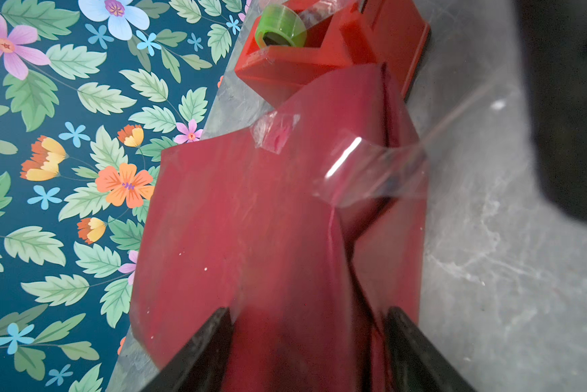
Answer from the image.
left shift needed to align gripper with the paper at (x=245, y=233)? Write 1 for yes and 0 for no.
1
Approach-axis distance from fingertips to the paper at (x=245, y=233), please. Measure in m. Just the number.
0.026
